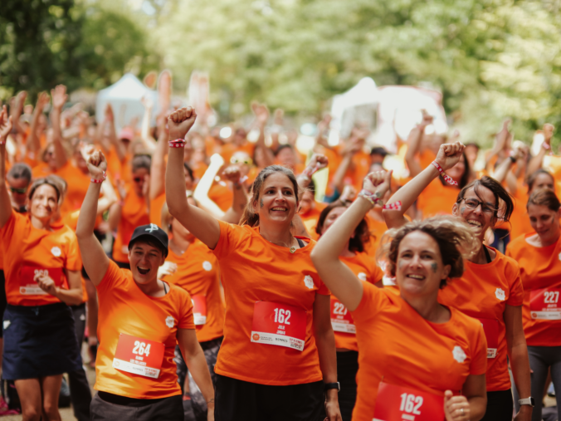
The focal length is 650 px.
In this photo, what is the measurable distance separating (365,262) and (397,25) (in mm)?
24708

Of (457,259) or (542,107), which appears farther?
(542,107)

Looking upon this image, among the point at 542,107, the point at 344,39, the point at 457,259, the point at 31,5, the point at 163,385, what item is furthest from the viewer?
the point at 344,39

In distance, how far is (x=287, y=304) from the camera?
3.35m

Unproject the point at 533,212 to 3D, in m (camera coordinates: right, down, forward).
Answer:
(1.72, 0.02, 4.39)

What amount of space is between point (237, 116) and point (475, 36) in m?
26.4

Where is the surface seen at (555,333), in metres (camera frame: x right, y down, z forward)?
(1.84, 0.82, 4.31)

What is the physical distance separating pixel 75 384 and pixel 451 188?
171 inches

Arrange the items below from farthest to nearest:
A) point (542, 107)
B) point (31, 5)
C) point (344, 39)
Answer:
point (344, 39)
point (31, 5)
point (542, 107)

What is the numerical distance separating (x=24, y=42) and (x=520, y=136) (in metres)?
16.1

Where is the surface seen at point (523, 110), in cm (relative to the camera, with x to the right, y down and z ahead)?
(665, -275, 1766)

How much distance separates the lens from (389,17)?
27.6m

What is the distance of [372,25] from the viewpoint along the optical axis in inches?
1117

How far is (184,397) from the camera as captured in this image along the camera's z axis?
16.4 ft

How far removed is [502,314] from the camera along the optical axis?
11.5 ft

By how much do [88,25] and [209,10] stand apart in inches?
288

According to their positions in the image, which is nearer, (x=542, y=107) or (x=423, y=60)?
(x=542, y=107)

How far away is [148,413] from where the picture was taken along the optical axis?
3563 mm

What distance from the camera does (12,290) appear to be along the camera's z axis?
4.82 m

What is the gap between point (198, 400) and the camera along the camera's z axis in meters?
4.66

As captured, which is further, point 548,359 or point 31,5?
point 31,5

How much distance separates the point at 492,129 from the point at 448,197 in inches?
679

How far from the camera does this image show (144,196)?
665 centimetres
